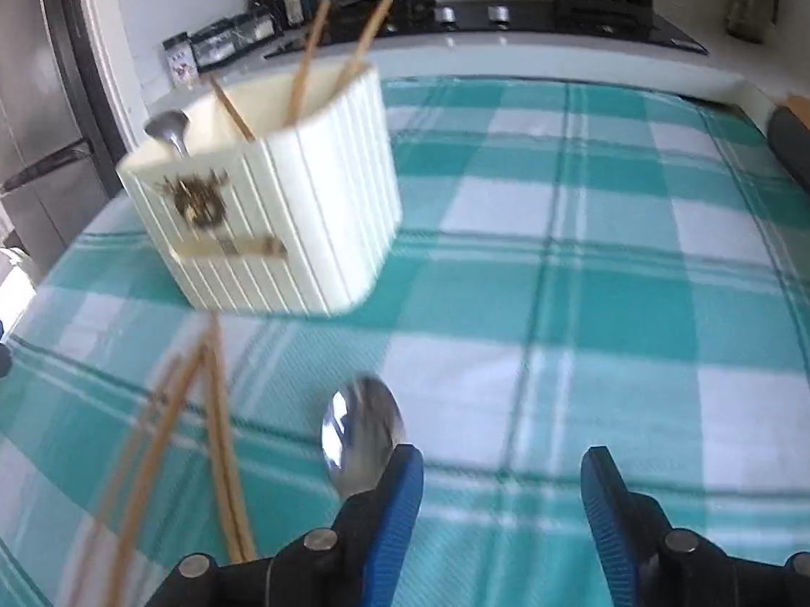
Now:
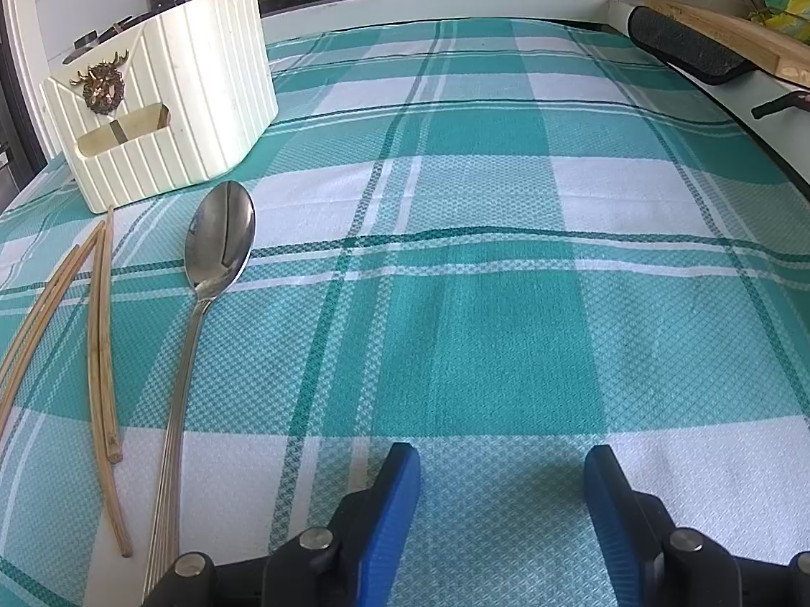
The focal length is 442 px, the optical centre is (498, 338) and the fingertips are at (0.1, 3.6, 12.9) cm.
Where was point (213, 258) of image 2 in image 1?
[362, 486]
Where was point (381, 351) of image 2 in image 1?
out of view
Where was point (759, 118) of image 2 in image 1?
out of view
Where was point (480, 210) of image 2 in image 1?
[629, 449]
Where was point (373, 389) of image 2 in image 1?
out of view
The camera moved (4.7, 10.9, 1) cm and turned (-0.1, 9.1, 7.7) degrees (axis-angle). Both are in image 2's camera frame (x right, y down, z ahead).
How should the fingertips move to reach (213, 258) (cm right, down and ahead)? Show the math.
In image 1: (362, 486)
Lens distortion: too large to triangulate
Estimated depth ≈ 16.9 cm
Right of the camera ≈ -13.0 cm
Down from the camera ≈ -3.6 cm
Offset = (right, down, depth) - fingertips = (-13.0, -3.6, 16.9) - (0.1, 3.6, 12.9) = (-13.1, -7.2, 4.0) cm
If I closed now, would that point be between the fingertips? no
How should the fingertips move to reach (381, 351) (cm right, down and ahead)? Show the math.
In image 1: out of view, so can't triangulate
Estimated depth ≈ 15.1 cm
Right of the camera = (x - centre x) × depth / focal length = (381 - 498) × 15.1 / 442 = -4.0 cm
Down from the camera = (y - centre y) × depth / focal length = (351 - 338) × 15.1 / 442 = 0.4 cm
Offset = (right, down, depth) - fingertips = (-4.0, 0.4, 15.1) - (0.1, 3.6, 12.9) = (-4.1, -3.2, 2.2) cm
If I closed now, would that point be between the fingertips? no
